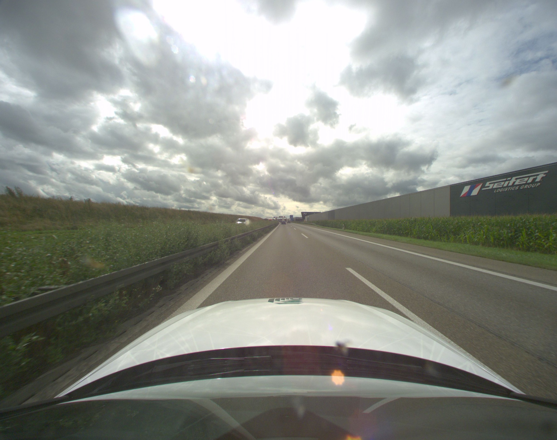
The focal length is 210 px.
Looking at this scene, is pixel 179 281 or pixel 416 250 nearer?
pixel 179 281

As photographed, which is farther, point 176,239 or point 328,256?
point 328,256

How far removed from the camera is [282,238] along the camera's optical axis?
18.0 meters

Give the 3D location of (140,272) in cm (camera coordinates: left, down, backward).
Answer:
(264, 99, -386)

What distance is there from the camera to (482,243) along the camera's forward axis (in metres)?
13.2

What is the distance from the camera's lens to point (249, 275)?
5.98 meters

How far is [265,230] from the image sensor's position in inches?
1100

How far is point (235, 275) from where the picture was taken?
5937mm

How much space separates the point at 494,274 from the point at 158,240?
8691mm

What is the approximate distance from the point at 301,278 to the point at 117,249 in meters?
4.04

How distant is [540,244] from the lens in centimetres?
1041

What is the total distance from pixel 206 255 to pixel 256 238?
10378 millimetres

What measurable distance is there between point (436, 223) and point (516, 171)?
56.8 metres

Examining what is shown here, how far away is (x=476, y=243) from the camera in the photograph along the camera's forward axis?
13695mm

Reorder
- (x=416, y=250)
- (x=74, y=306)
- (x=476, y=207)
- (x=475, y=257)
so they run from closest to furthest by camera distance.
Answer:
(x=74, y=306)
(x=475, y=257)
(x=416, y=250)
(x=476, y=207)

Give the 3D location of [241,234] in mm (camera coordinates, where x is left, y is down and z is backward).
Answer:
(2558, 941, -13028)

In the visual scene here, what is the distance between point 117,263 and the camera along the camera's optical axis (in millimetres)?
3249

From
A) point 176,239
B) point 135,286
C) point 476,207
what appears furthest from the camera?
point 476,207

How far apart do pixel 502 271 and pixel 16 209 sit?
117 feet

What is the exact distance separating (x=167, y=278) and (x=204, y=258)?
174cm

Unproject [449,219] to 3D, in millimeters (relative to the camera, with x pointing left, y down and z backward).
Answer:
(-15154, 19, -18931)

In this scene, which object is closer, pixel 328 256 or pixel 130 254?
pixel 130 254

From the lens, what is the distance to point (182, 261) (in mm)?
5364
